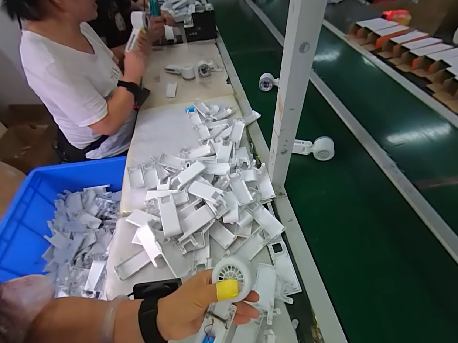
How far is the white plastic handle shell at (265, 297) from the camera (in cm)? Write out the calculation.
Endpoints: (271, 265), (267, 324)
Real span ≈ 11.7 cm
Apparent span = √((271 - 267)² + (324 - 265)²) = 59 px
Focal length ≈ 220 px
Depth = focal length × real span / apparent span = 220 × 11.7 / 59 = 43.6 cm
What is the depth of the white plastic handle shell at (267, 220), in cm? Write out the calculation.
Endpoints: (251, 203), (279, 234)
Real span ≈ 10.3 cm
Apparent span = √((279 - 251)² + (234 - 203)²) = 42 px
Depth = focal length × real span / apparent span = 220 × 10.3 / 42 = 54.0 cm
